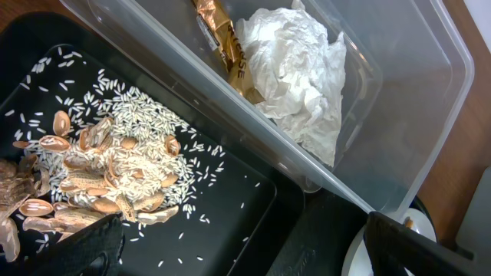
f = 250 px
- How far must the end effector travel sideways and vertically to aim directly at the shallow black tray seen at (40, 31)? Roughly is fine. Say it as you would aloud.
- Left six inches; up two inches
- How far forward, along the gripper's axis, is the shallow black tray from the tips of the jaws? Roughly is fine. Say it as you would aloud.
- Five inches
